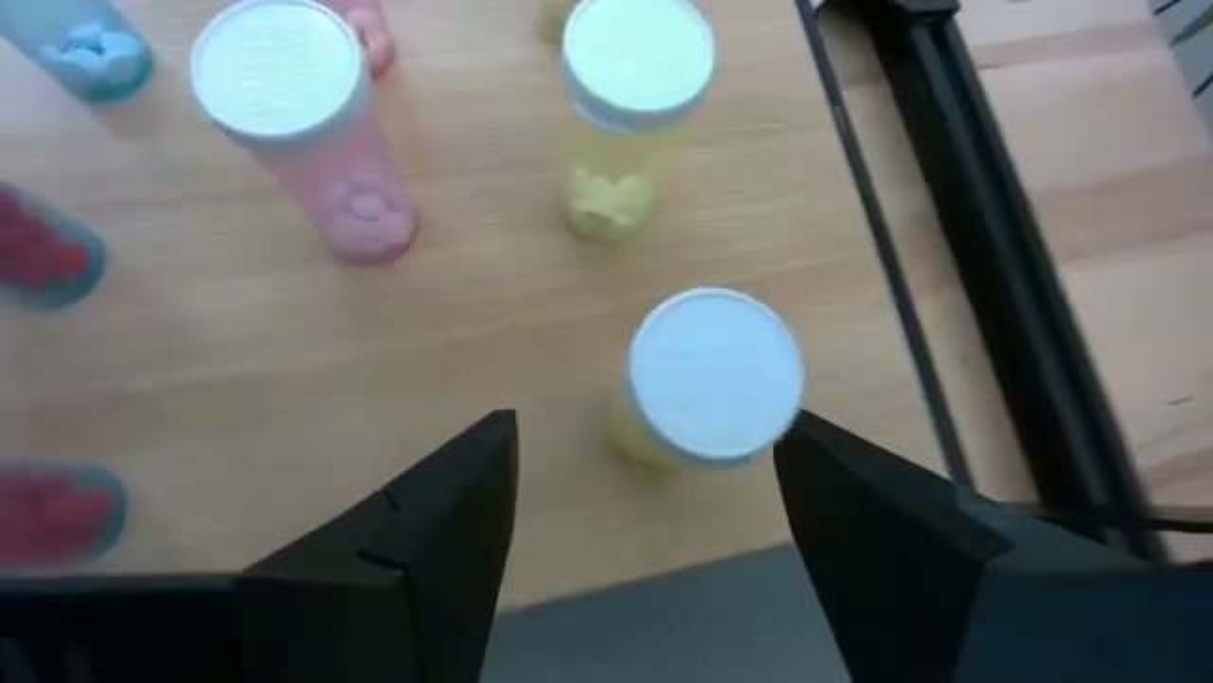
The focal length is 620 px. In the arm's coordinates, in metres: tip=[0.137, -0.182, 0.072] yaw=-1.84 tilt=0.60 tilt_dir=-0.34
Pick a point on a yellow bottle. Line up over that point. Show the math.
Yellow bottle: pixel (706, 380)
Going straight down, the gripper lands at: (659, 443)
Gap right in the image: about 0.004 m
Gap up in the image: about 0.007 m
Image right, in the arm's axes = (cos(yaw), sin(yaw)) = (cos(-1.84), sin(-1.84)) = (-0.266, -0.964)
Image up, in the arm's axes = (-sin(yaw), cos(yaw)) = (0.964, -0.266)
Move = gap right * image right + gap up * image up = 0.004 * (-0.266, -0.964) + 0.007 * (0.964, -0.266) = (0.006, -0.006) m
Goal = tip + move = (0.137, -0.182) + (0.006, -0.006) = (0.143, -0.188) m
Length of the move = sqrt(0.006^2 + (-0.006)^2) = 0.008 m
Lined up before moving (within 0.02 m)? 0.008 < 0.02, so yes
